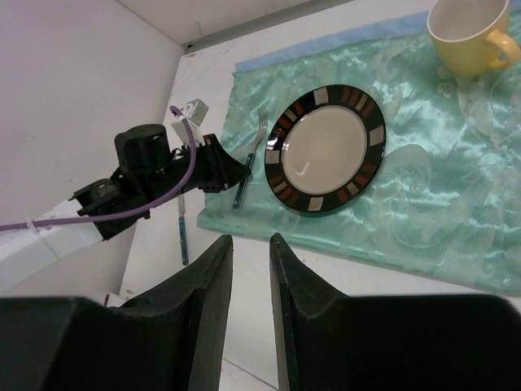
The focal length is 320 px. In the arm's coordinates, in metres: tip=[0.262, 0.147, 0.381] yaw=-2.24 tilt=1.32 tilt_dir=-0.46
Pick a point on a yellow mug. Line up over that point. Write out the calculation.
Yellow mug: pixel (467, 28)
Spot straight below the gripper: (427, 290)
Error right in the image: about 0.116 m
Error up in the image: about 0.302 m
Image right, in the arm's axes = (cos(yaw), sin(yaw)) = (cos(-2.24), sin(-2.24)) = (-0.620, -0.784)
Image up, in the arm's axes = (-sin(yaw), cos(yaw)) = (0.784, -0.620)
Move = error right * image right + error up * image up = 0.116 * (-0.620, -0.784) + 0.302 * (0.784, -0.620) = (0.165, -0.278) m
Goal = tip + move = (0.262, 0.147) + (0.165, -0.278) = (0.427, -0.131) m
Distance to move = sqrt(0.165^2 + (-0.278)^2) = 0.323 m
Lined up already (within 0.02 m)? 0.323 >= 0.02, so no
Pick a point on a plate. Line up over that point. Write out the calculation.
Plate: pixel (326, 142)
Spot straight below the gripper: (427, 290)
Error right in the image: about -0.111 m
Error up in the image: about 0.248 m
Image right, in the arm's axes = (cos(yaw), sin(yaw)) = (cos(-2.24), sin(-2.24)) = (-0.620, -0.784)
Image up, in the arm's axes = (-sin(yaw), cos(yaw)) = (0.784, -0.620)
Move = error right * image right + error up * image up = -0.111 * (-0.620, -0.784) + 0.248 * (0.784, -0.620) = (0.263, -0.067) m
Goal = tip + move = (0.262, 0.147) + (0.263, -0.067) = (0.525, 0.080) m
Distance to move = sqrt(0.263^2 + (-0.067)^2) = 0.271 m
Lined up already (within 0.02 m)? 0.271 >= 0.02, so no
